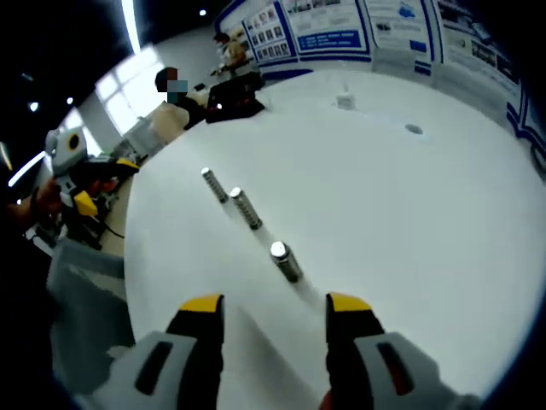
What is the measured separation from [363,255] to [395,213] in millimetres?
66

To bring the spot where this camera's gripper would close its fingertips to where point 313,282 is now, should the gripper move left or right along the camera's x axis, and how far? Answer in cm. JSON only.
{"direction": "right", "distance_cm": 3.0}

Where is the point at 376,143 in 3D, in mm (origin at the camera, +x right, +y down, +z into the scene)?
(166, -111, 247)

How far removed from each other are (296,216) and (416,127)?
0.321m

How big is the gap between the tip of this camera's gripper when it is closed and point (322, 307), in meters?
0.043

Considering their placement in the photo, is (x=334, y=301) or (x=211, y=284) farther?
(x=211, y=284)

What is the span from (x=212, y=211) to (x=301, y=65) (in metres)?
2.904

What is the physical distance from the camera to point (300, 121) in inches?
14.05

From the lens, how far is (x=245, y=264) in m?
0.184

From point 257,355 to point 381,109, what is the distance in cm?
49.8

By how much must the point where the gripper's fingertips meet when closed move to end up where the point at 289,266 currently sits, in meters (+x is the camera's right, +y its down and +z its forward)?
(0.006, -0.020, 0.006)

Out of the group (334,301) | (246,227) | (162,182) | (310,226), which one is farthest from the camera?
(162,182)

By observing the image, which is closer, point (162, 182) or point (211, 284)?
point (211, 284)

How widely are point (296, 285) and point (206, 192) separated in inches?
8.49

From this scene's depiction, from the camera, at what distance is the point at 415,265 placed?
0.127 m

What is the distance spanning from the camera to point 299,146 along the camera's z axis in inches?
11.52

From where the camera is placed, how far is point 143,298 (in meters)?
0.186

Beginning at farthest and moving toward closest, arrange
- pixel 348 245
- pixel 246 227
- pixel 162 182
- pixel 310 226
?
pixel 162 182, pixel 246 227, pixel 310 226, pixel 348 245

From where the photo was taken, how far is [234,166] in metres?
0.310

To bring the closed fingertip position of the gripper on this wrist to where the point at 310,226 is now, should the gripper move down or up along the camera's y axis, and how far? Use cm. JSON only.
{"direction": "up", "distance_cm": 4.5}

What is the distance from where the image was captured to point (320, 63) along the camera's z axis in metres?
1.803

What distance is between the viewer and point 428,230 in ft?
0.462

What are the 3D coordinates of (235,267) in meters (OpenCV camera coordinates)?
(-0.043, 0.061, 0.184)

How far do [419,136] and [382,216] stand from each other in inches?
8.72

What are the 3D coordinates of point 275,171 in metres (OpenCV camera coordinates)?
(0.000, -0.061, 0.267)

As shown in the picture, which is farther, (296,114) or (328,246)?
(296,114)

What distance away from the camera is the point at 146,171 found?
0.501m
